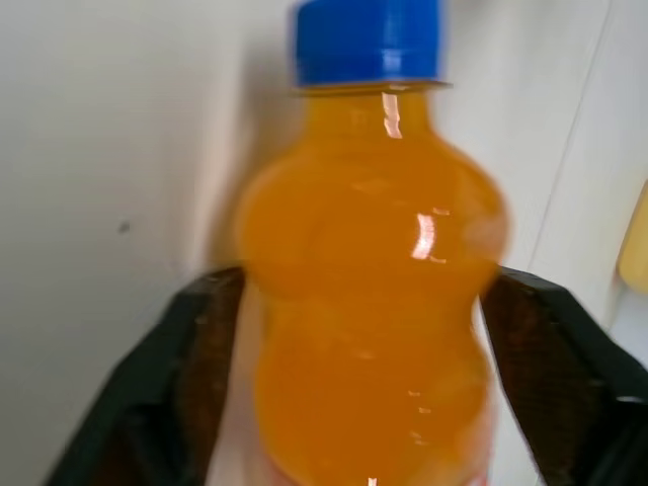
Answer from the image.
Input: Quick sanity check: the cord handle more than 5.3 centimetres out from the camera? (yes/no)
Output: cord handle not visible
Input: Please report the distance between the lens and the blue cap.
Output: approx. 6.8 centimetres
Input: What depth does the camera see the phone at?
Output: no phone in view
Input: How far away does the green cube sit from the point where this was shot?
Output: not in the image
